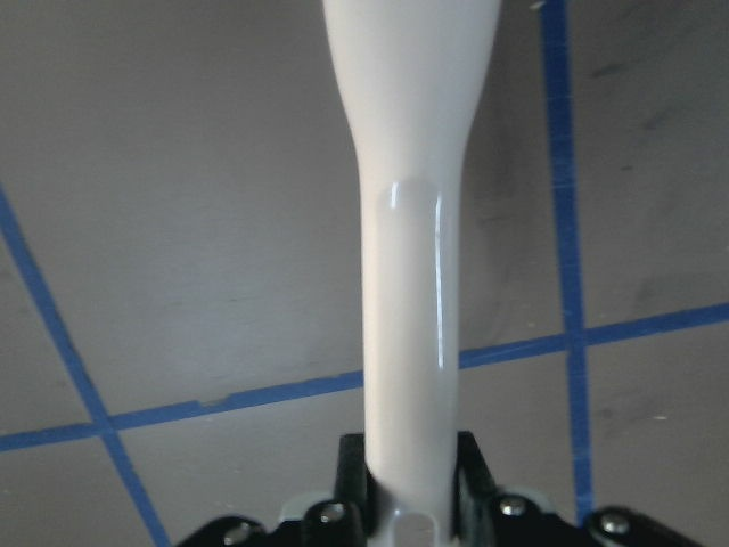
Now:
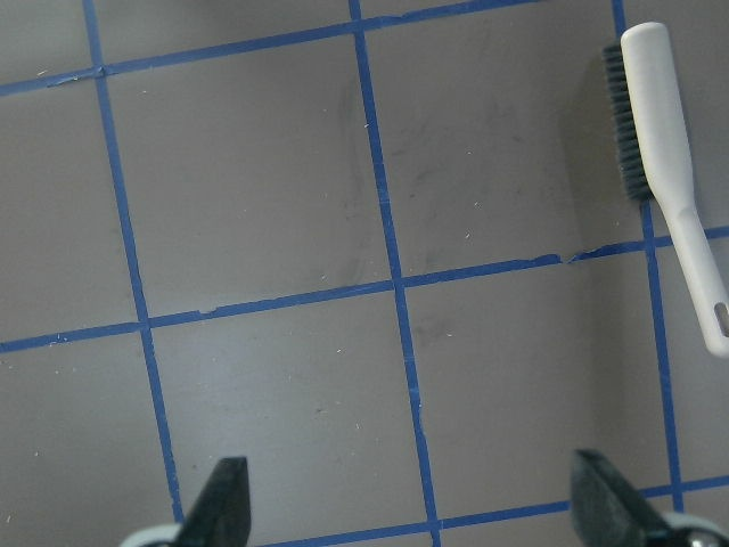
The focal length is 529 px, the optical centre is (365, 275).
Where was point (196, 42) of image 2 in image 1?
out of view
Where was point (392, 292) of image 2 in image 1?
[563, 354]
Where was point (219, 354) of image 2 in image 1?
[247, 461]
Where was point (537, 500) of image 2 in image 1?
out of view
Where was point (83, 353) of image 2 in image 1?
[17, 467]
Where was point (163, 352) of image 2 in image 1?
[151, 461]
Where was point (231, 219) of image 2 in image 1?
[237, 238]
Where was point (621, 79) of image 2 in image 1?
out of view
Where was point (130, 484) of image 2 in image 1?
out of view
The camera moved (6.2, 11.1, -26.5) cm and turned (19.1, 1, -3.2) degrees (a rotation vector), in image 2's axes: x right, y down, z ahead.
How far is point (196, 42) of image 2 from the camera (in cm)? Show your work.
Same point in image 1: out of view, so can't triangulate
Depth ≈ 48.2 cm
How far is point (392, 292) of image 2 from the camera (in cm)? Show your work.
Same point in image 1: (563, 354)
Lens distortion: small
Corrected for the turn = (563, 354) rotated by (-19.1, -1, 3.2) degrees = (565, 563)
Parallax in y = 563 - 292 = 271 px
Pixels from centre = 563 - 275 = 288 px
Depth = (focal length * move down - pixels from centre * move ahead) / parallax = (529 * 11.1 - 288 * (-26.5)) / 271 = (5871.9 - (-7632)) / 271 = 13503.9 / 271 = 49.8 cm
